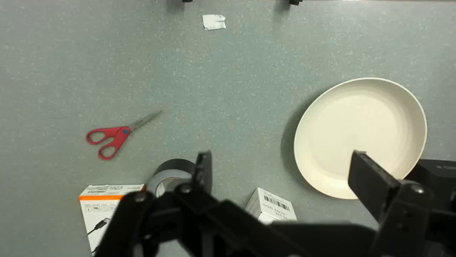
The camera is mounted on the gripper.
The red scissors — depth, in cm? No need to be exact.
The depth is 54 cm.
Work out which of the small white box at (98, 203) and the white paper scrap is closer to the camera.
The closer one is the white paper scrap.
